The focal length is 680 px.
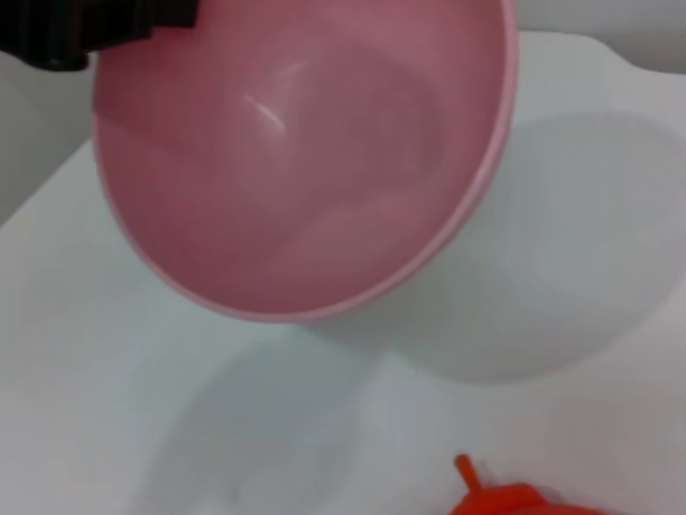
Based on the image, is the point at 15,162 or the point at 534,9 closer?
the point at 534,9

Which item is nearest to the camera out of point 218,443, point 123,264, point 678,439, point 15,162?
point 678,439

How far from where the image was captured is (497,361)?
0.949 ft

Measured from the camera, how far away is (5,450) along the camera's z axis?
0.393 meters

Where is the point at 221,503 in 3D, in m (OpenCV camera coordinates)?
(-0.054, 0.109, 0.306)

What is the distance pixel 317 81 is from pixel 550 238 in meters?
0.130

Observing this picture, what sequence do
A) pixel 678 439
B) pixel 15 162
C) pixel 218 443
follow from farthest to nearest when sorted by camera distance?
pixel 15 162
pixel 218 443
pixel 678 439

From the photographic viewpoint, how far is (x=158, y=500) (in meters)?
0.323

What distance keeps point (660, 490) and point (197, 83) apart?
0.230 m

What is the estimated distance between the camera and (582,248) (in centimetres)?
30.6

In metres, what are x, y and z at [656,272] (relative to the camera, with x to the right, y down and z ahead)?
(0.130, 0.006, 0.283)

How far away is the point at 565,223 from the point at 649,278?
0.049 metres

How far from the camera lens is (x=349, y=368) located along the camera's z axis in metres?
0.321

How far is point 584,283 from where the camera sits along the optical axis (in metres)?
0.294

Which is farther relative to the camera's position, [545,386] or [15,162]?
[15,162]

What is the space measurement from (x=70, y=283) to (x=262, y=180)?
248 millimetres

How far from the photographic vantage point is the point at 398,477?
277 millimetres

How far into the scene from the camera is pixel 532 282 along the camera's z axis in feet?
1.005

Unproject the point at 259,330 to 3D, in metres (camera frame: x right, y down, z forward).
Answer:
(-0.045, 0.039, 0.364)

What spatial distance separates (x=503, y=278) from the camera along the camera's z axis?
31.5 centimetres

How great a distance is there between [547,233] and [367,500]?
14.6 centimetres

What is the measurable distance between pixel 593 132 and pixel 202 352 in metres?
0.236

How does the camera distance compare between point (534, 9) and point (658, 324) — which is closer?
point (658, 324)
